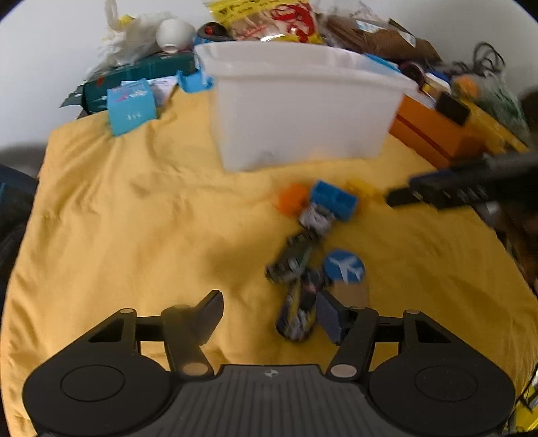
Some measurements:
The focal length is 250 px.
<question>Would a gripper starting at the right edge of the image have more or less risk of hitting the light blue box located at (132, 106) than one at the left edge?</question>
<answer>less</answer>
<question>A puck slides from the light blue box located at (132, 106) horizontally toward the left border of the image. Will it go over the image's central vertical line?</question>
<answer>no</answer>
